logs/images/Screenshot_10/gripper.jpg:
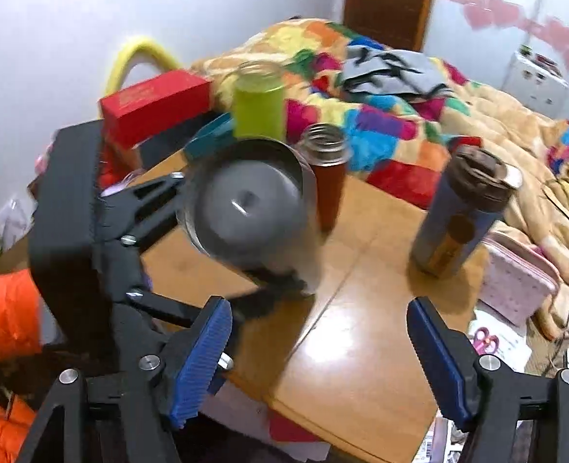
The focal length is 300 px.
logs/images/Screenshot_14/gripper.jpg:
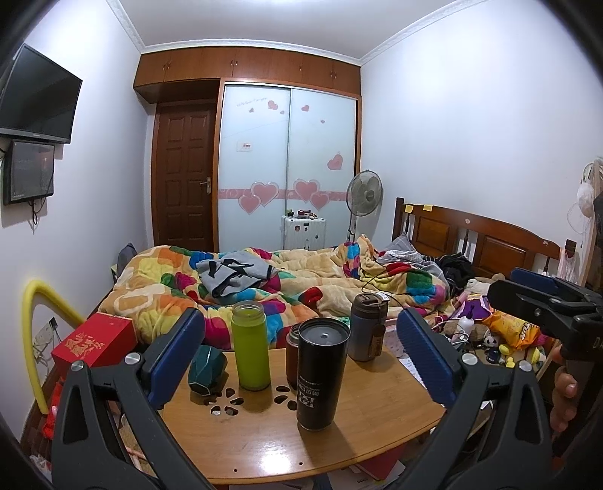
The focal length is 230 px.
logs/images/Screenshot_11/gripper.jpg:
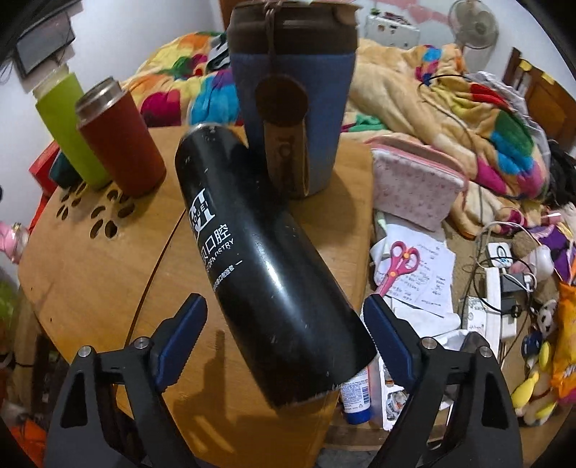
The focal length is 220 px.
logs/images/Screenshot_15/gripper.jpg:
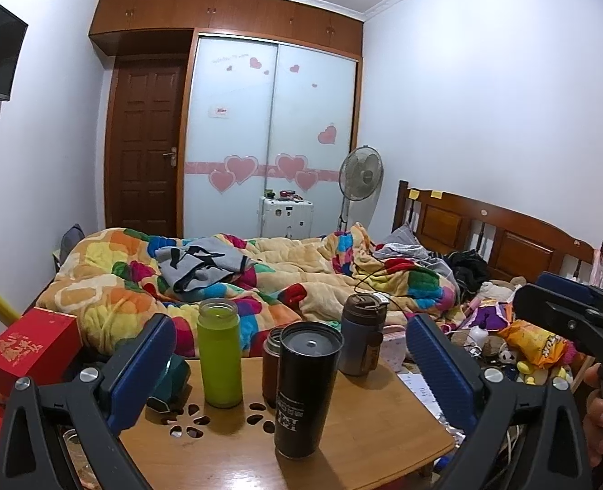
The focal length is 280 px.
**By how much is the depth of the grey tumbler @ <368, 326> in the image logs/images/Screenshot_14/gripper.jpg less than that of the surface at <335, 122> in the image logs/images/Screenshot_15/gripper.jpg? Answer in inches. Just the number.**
74.8

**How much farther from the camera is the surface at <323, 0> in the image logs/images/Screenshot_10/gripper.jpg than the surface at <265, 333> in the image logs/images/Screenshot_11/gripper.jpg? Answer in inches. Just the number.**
79.7

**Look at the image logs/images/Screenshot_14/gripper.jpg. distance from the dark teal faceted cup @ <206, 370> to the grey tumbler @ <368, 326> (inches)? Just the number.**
13.2

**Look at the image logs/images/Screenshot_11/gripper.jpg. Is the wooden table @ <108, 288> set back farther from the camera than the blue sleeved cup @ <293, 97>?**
yes

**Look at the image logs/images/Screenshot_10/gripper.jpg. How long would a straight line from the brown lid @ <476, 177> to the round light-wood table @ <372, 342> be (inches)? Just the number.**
7.7

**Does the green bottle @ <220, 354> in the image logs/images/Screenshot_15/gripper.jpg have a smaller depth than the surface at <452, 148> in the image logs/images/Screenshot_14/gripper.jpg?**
yes

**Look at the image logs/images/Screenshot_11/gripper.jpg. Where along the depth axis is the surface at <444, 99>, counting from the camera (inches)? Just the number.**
15.6

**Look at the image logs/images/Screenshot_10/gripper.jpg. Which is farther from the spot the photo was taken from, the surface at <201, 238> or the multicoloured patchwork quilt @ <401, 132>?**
multicoloured patchwork quilt @ <401, 132>

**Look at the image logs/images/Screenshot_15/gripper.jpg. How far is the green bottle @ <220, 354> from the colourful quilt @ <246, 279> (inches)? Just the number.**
24.5

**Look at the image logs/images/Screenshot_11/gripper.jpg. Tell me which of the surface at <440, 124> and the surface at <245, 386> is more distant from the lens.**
surface at <440, 124>

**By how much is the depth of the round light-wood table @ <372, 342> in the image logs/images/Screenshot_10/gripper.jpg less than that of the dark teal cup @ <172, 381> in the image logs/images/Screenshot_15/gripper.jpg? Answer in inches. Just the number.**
2.6

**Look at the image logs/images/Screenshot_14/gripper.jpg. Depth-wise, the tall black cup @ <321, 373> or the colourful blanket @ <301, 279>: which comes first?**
tall black cup

